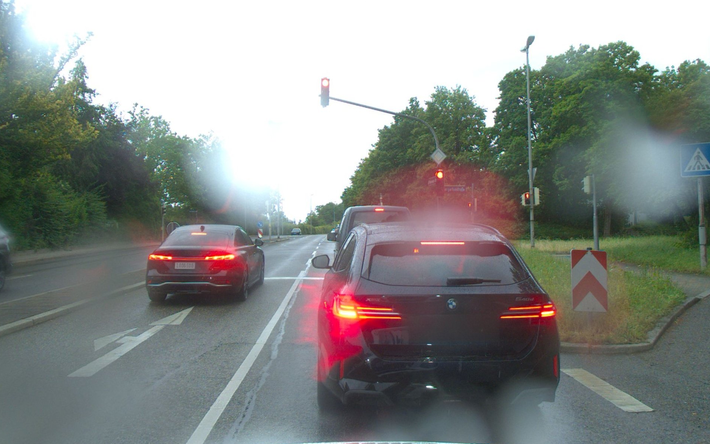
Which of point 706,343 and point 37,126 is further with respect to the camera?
point 37,126

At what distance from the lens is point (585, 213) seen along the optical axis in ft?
163

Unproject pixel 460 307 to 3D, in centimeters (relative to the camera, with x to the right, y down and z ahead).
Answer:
(73, 56, 414)

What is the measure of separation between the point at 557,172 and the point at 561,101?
16.9 ft

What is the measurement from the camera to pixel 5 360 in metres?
6.80

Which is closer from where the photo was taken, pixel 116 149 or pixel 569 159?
pixel 116 149

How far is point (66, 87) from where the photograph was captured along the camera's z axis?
28.4 m

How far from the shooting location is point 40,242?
96.1 feet

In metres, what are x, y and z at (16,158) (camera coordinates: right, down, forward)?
(-15.16, -2.72, 27.10)

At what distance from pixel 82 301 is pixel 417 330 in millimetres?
8497

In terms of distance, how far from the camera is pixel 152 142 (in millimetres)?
73914

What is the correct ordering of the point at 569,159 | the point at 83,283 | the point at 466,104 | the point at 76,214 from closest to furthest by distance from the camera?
1. the point at 83,283
2. the point at 76,214
3. the point at 569,159
4. the point at 466,104

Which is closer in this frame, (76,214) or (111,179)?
(76,214)

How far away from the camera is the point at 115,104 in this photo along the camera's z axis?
4242 cm

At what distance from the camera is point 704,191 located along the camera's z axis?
2011 cm

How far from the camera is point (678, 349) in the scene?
7049 millimetres

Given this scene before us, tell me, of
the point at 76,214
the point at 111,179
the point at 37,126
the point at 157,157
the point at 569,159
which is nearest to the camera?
the point at 37,126

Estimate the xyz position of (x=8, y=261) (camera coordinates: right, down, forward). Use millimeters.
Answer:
(-7813, 849, 13626)

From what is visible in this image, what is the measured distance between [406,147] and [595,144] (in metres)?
48.6

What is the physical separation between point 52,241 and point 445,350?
30.8 metres

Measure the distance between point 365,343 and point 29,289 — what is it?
41.7 ft

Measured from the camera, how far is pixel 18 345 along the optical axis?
7.66 m

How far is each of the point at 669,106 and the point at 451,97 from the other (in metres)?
42.0
